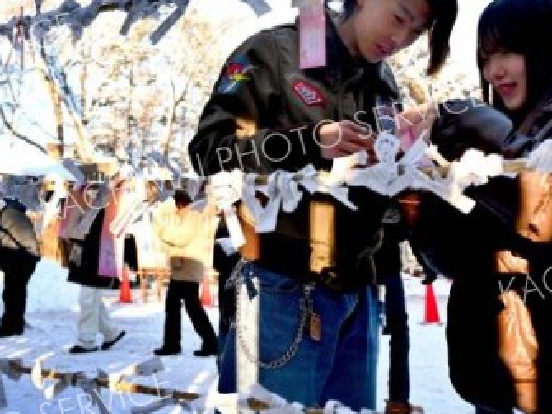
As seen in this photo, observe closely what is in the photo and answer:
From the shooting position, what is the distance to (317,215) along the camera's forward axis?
1.45 metres

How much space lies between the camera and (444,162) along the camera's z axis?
39.6 inches

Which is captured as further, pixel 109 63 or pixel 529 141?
pixel 109 63

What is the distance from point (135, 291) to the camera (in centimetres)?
1419

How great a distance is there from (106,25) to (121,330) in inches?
650

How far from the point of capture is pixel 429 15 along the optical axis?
58.9 inches

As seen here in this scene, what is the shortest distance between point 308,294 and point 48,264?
13.0 metres

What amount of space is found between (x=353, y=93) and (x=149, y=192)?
557 mm

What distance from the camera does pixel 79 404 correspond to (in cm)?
452

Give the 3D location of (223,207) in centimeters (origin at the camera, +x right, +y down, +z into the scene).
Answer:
(-10, 0, 122)

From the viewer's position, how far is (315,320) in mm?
1511

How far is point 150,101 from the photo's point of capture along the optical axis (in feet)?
101

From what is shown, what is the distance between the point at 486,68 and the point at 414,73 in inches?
35.9

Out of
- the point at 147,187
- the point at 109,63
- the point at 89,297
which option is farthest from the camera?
the point at 109,63

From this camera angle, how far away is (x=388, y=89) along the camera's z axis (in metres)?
1.70

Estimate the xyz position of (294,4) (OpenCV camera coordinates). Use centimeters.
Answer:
(3, -38, 122)

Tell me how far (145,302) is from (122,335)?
490 cm

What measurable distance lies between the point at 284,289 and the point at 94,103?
89.9ft

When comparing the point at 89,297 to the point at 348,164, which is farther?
the point at 89,297

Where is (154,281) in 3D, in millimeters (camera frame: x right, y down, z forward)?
(-2591, 1566, 14137)

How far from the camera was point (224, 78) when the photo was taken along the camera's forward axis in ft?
4.80

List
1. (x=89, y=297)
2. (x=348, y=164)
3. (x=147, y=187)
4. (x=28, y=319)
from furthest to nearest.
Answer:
(x=28, y=319), (x=89, y=297), (x=147, y=187), (x=348, y=164)

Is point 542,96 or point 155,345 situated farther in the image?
point 155,345
